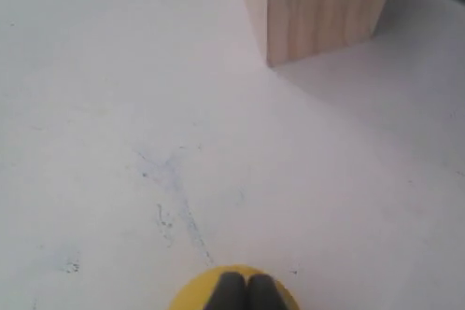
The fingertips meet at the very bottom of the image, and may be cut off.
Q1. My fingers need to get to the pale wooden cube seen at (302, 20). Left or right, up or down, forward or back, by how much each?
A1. right by 0.028 meters, up by 0.070 meters, forward by 0.130 meters

